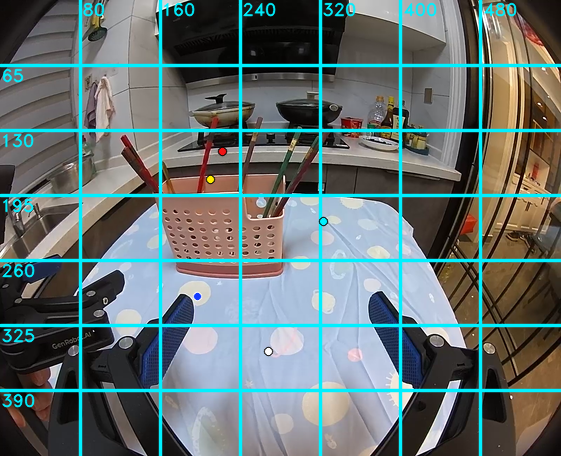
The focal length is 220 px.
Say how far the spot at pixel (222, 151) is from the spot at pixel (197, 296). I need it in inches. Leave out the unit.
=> 26.0
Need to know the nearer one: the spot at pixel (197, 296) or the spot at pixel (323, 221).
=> spot at pixel (197, 296)
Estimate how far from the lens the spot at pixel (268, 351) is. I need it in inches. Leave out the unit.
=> 9.4
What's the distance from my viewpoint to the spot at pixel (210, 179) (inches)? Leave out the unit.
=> 12.3
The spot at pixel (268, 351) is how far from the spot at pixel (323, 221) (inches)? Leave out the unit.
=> 12.3
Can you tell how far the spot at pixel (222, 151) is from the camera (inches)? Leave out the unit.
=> 31.3
